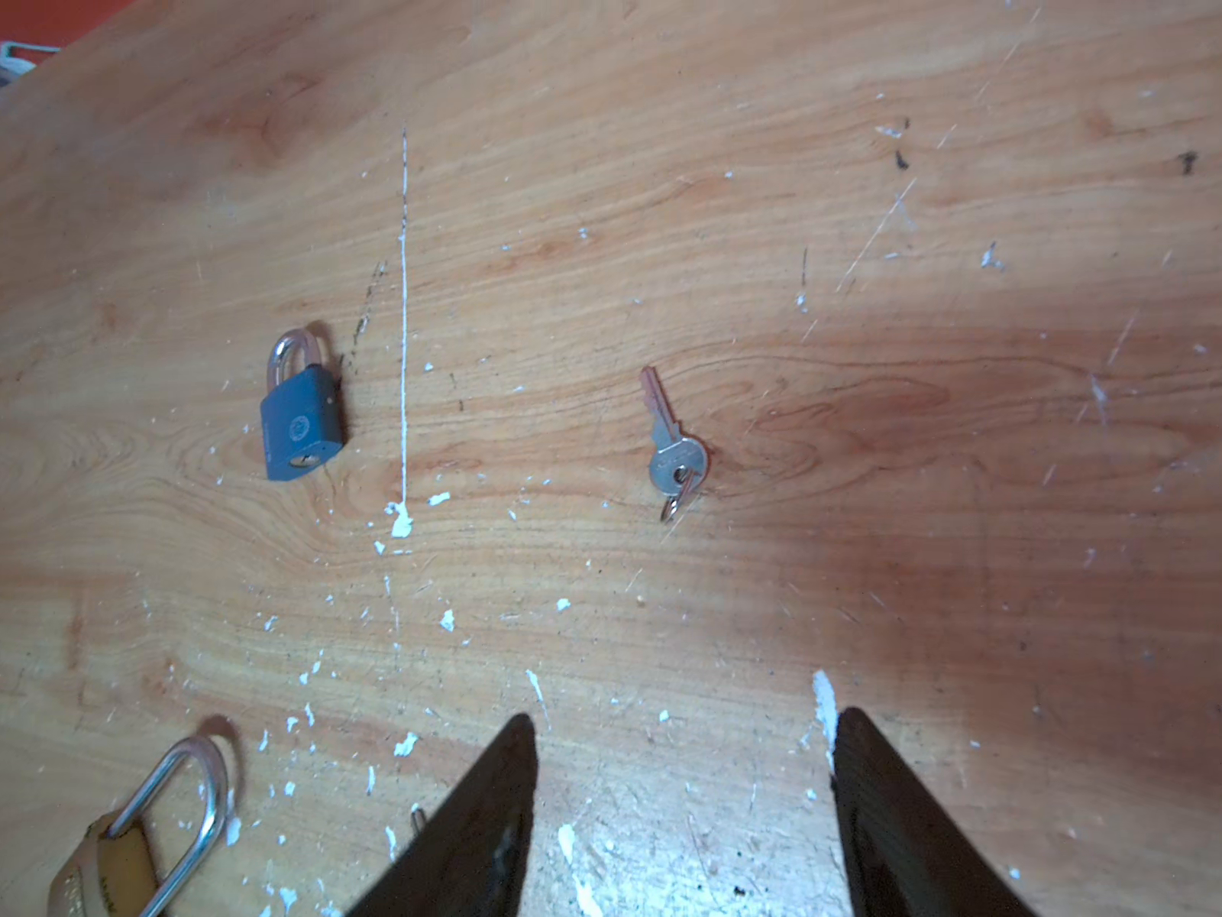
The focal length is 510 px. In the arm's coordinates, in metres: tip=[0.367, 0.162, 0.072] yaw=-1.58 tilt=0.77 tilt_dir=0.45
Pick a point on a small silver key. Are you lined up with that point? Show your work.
Small silver key: at (677, 466)
Spot straight below the gripper: (762, 673)
Offset right in the picture ~ -0.026 m
Offset up in the picture ~ 0.057 m
Picture right, in the arm's axes = (cos(yaw), sin(yaw)) = (cos(-1.58), sin(-1.58)) = (-0.009, -1.000)
Picture up, in the arm's axes = (-sin(yaw), cos(yaw)) = (1.000, -0.009)
Move = offset right * picture right + offset up * picture up = -0.026 * (-0.009, -1.000) + 0.057 * (1.000, -0.009) = (0.057, 0.025) m
Target = tip + move = (0.367, 0.162) + (0.057, 0.025) = (0.424, 0.187) m
Length of the move = sqrt(0.057**2 + 0.025**2) = 0.062 m
Lined up (within 0.02 m)? 0.062 >= 0.02, so no
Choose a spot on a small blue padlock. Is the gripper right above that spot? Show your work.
Small blue padlock: at (301, 406)
Spot straight below the gripper: (762, 673)
Offset right in the picture ~ -0.195 m
Offset up in the picture ~ 0.089 m
Picture right, in the arm's axes = (cos(yaw), sin(yaw)) = (cos(-1.58), sin(-1.58)) = (-0.009, -1.000)
Picture up, in the arm's axes = (-sin(yaw), cos(yaw)) = (1.000, -0.009)
Move = offset right * picture right + offset up * picture up = -0.195 * (-0.009, -1.000) + 0.089 * (1.000, -0.009) = (0.091, 0.194) m
Target = tip + move = (0.367, 0.162) + (0.091, 0.194) = (0.458, 0.356) m
Length of the move = sqrt(0.091**2 + 0.194**2) = 0.214 m
Lined up (within 0.02 m)? 0.214 >= 0.02, so no
